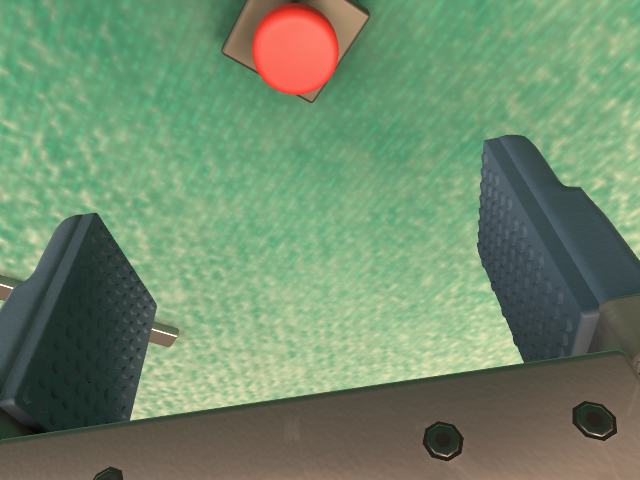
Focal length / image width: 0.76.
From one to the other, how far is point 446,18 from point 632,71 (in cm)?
10.7

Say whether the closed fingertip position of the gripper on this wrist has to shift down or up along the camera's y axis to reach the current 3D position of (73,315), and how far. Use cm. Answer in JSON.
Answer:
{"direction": "down", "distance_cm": 1.8}

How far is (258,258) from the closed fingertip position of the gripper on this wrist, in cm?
20.5

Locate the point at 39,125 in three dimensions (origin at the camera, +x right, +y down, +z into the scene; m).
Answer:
(-0.147, -0.060, 0.257)

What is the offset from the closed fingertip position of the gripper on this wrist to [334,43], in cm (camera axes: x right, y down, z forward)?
(1.1, -7.8, 6.9)

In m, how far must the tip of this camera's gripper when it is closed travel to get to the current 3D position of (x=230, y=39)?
0.13

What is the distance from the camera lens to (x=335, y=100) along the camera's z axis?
0.26 metres

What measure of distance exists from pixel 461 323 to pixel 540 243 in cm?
32.2

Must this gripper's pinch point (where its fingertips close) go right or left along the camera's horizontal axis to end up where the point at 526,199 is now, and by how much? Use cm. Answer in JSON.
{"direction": "right", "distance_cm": 4.6}

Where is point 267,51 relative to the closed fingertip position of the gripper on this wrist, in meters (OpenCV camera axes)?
(-0.016, -0.075, 0.068)

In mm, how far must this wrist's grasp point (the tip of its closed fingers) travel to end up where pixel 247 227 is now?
186

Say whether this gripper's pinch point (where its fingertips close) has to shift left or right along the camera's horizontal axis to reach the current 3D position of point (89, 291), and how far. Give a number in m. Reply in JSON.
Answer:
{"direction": "left", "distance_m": 0.048}

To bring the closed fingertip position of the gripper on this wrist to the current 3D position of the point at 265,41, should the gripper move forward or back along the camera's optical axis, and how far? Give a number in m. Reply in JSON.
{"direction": "forward", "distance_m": 0.065}

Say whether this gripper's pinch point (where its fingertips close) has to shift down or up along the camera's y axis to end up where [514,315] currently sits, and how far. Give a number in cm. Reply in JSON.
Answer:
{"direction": "down", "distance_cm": 1.9}

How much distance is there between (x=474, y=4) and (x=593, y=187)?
0.15m

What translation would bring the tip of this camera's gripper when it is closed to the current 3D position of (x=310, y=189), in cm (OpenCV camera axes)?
(0.0, -2.8, 16.4)

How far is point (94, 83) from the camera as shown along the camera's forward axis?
0.24 m

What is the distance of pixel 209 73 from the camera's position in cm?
24.3

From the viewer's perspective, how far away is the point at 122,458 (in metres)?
0.07

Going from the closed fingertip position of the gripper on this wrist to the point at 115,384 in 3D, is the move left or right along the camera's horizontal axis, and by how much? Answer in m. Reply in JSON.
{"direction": "left", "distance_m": 0.043}
